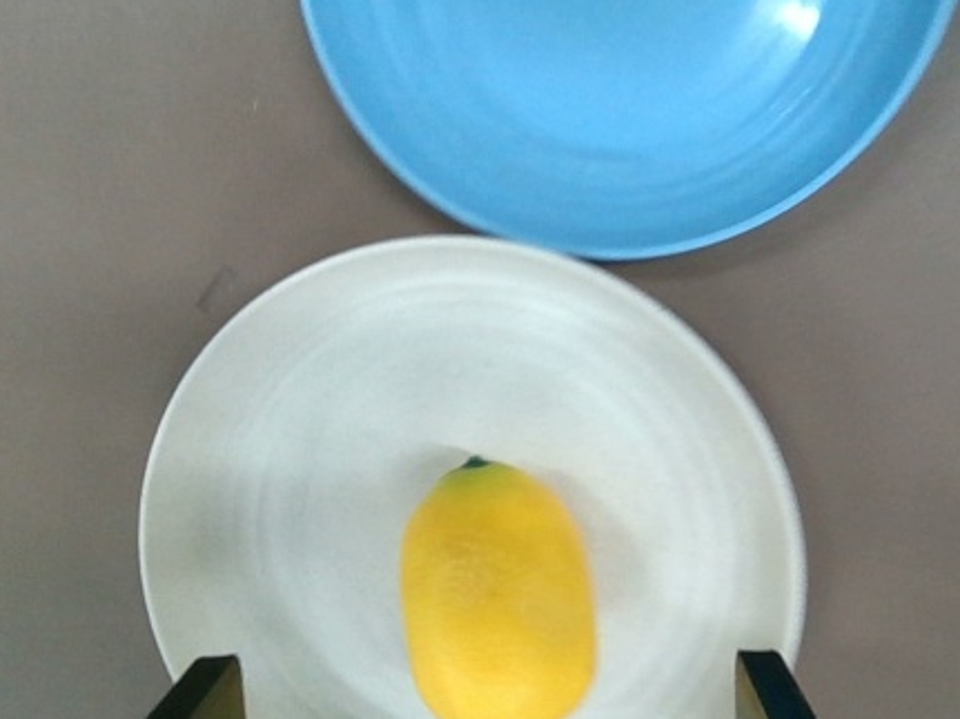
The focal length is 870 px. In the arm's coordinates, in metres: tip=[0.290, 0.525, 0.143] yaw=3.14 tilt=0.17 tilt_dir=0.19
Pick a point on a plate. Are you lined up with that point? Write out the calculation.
Plate: at (275, 466)
Going straight down, the gripper lands at: (578, 468)
Error right in the image ≈ -0.109 m
Error up in the image ≈ 0.000 m
Image right, in the arm's axes = (cos(yaw), sin(yaw)) = (cos(3.14), sin(3.14)) = (-1.000, 0.002)
Image up, in the arm's axes = (-sin(yaw), cos(yaw)) = (-0.002, -1.000)
Move = error right × image right + error up × image up = -0.109 × (-1.000, 0.002) + 0.000 × (-0.002, -1.000) = (0.109, 0.000) m
Target = tip + move = (0.290, 0.525) + (0.109, 0.000) = (0.399, 0.525) m
Length of the move = √(0.109² + 0.000²) = 0.109 m
Lined up (within 0.02 m)? 0.109 ≥ 0.02, so no
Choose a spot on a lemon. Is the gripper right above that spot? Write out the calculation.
Lemon: at (497, 599)
Going straight down, the gripper lands at: (578, 468)
Error right in the image ≈ -0.017 m
Error up in the image ≈ -0.024 m
Image right, in the arm's axes = (cos(yaw), sin(yaw)) = (cos(3.14), sin(3.14)) = (-1.000, 0.002)
Image up, in the arm's axes = (-sin(yaw), cos(yaw)) = (-0.002, -1.000)
Move = error right × image right + error up × image up = -0.017 × (-1.000, 0.002) + (-0.024) × (-0.002, -1.000) = (0.017, 0.024) m
Target = tip + move = (0.290, 0.525) + (0.017, 0.024) = (0.307, 0.549) m
Length of the move = √(0.017² + 0.024²) = 0.029 m
Lined up (within 0.02 m)? 0.029 ≥ 0.02, so no
